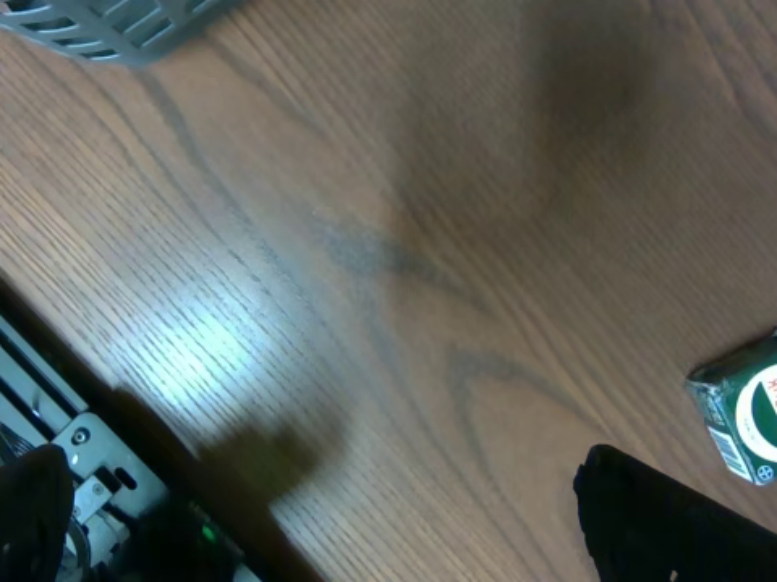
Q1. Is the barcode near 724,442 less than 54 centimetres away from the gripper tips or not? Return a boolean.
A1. True

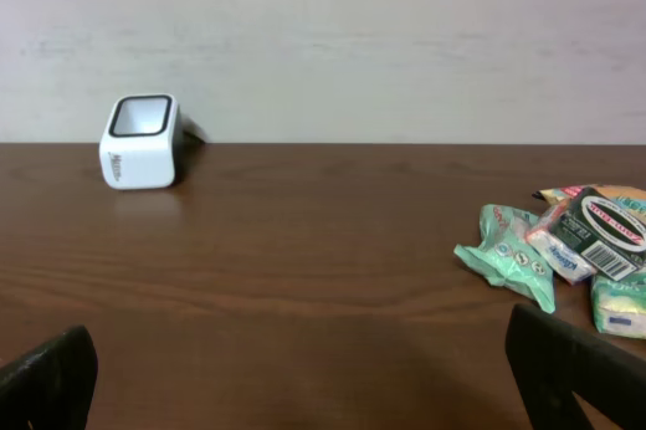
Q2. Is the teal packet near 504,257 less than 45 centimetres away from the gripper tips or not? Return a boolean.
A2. True

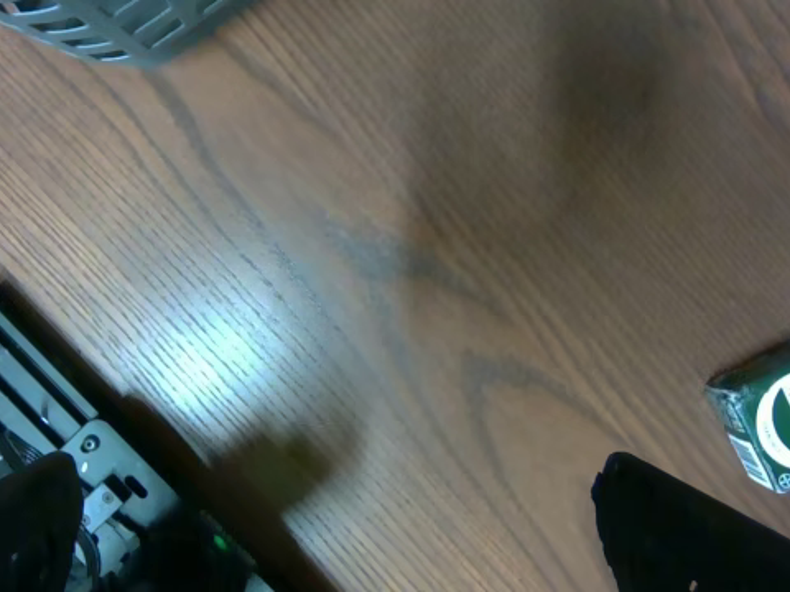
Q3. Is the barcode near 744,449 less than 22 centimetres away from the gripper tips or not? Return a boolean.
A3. False

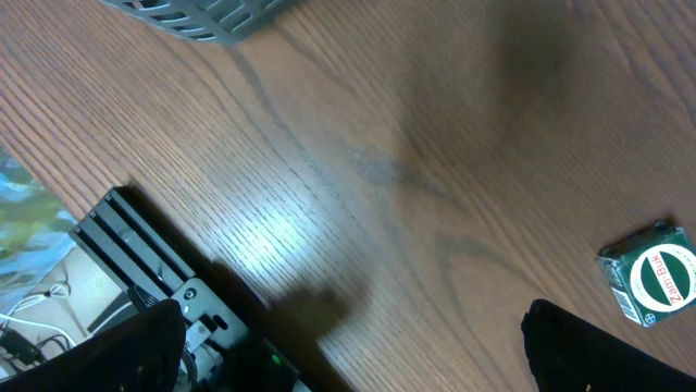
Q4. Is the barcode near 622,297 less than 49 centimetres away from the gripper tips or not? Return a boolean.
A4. True

